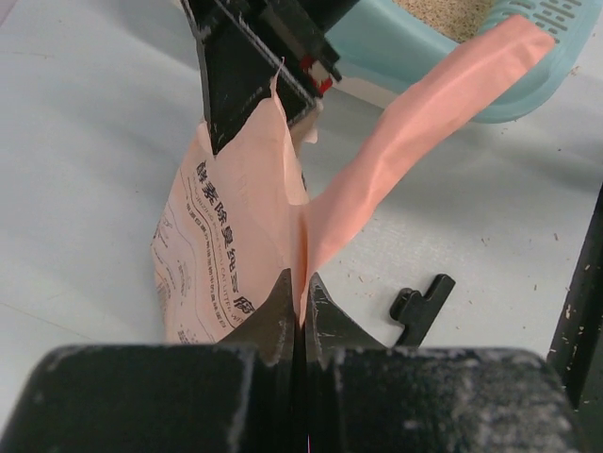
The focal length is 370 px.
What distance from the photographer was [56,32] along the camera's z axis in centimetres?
41.7

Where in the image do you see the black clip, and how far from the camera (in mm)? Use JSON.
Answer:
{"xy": [424, 304], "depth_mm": 374}

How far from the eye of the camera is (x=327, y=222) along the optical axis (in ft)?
0.329

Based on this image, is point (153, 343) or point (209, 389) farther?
point (153, 343)

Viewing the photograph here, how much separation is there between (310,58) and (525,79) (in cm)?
23.8

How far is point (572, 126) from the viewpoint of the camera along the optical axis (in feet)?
1.380

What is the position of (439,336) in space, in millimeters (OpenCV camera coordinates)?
(140, 111, 380)

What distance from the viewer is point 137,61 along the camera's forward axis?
414 millimetres

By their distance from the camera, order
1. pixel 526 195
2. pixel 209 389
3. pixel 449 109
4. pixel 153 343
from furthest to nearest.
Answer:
pixel 526 195, pixel 153 343, pixel 449 109, pixel 209 389

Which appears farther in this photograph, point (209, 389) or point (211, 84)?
point (211, 84)

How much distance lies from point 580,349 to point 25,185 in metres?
0.615

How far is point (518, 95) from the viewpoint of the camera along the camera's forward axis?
31.8 cm

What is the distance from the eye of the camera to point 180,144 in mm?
402

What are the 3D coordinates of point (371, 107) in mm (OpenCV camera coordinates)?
(75, -137, 412)

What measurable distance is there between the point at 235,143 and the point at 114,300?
267 millimetres

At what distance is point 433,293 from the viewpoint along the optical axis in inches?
14.90

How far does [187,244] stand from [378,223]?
214 millimetres

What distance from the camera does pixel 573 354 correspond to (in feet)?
1.263
